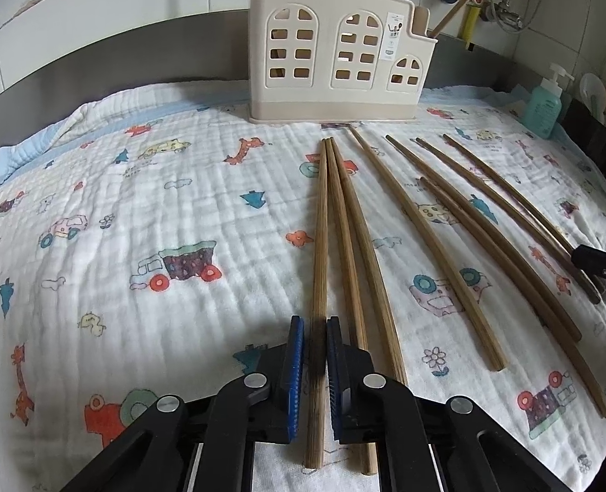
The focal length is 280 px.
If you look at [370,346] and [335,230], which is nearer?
[370,346]

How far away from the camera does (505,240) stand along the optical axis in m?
0.17

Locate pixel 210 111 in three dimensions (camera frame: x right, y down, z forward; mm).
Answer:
(-102, -147, 276)

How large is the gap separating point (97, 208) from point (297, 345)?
0.605ft

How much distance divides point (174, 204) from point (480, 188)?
0.812 feet

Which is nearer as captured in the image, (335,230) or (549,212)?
(335,230)

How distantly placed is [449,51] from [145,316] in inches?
22.50

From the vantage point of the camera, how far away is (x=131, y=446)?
4.4 centimetres

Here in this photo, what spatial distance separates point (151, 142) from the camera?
0.763 ft

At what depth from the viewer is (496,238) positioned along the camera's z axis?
0.557 feet

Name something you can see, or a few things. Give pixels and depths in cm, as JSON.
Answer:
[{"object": "cream utensil holder", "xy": [336, 57], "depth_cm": 21.7}, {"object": "printed cloth", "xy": [128, 214], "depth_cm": 16.9}]

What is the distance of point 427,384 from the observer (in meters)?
0.11

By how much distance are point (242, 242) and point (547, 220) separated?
0.26 m

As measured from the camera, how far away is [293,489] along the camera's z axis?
80mm

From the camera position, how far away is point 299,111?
0.26 meters

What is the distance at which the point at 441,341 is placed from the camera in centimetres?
12.4

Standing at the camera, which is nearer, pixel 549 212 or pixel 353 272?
pixel 353 272

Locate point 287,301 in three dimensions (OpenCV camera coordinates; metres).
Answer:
(-0.008, 0.027, 0.136)
